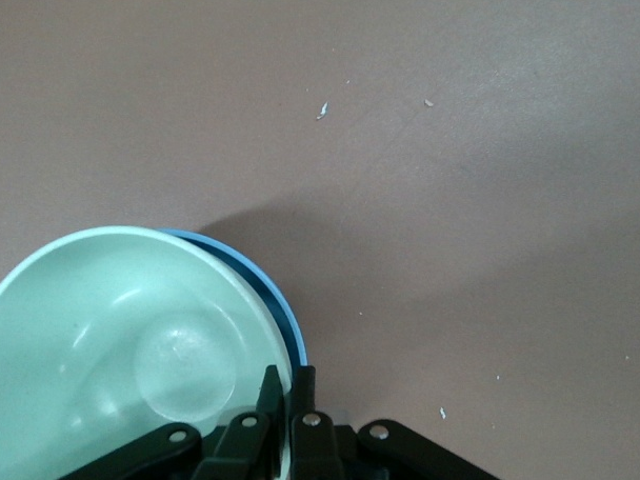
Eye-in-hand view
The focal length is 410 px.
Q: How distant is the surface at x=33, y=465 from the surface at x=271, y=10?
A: 9.5 inches
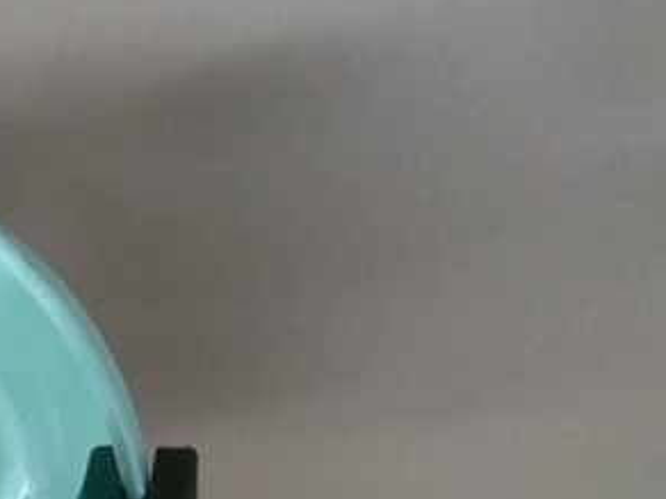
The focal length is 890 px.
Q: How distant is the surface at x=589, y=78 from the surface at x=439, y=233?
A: 2.5 inches
